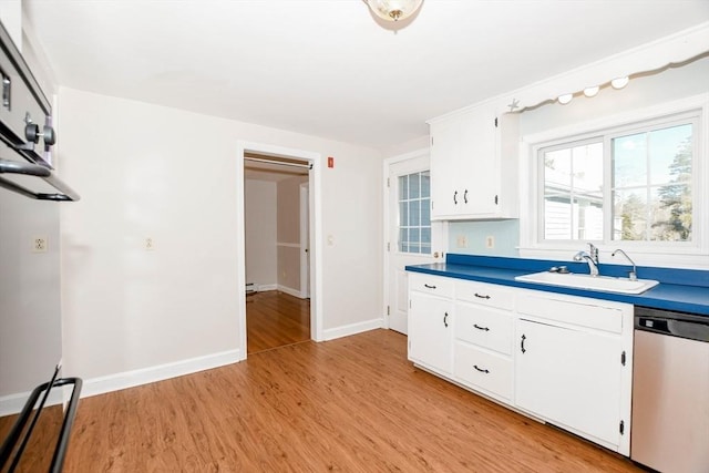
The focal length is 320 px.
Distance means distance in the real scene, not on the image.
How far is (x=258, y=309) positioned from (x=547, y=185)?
13.8 ft

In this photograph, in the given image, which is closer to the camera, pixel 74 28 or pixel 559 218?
pixel 74 28

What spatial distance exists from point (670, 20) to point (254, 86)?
241 centimetres

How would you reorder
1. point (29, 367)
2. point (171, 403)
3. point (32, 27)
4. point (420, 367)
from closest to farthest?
1. point (29, 367)
2. point (32, 27)
3. point (171, 403)
4. point (420, 367)

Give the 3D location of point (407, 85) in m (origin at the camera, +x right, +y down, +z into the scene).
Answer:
(0.38, -1.09, 2.34)

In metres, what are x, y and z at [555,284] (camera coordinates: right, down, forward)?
(1.25, 0.30, 2.01)

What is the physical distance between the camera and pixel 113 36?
1.73 meters

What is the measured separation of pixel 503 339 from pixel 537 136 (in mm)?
1601

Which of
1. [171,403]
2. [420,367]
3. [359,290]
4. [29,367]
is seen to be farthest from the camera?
[359,290]

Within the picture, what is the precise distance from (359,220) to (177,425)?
2634 millimetres

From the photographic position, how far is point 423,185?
3.71m

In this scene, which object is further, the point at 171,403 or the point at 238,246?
the point at 238,246

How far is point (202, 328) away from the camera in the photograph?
2904 mm

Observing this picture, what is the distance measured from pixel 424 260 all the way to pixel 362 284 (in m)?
0.83

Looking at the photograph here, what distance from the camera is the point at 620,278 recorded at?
6.88 feet

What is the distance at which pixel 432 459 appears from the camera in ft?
5.79

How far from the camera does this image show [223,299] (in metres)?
3.01

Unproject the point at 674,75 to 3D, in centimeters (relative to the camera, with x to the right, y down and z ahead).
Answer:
(193, -97, 196)

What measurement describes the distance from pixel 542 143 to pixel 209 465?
3.13m

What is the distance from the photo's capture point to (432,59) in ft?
6.53

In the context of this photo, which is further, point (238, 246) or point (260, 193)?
point (260, 193)

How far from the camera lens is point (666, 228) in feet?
6.77

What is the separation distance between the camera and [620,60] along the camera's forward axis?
1.92 meters
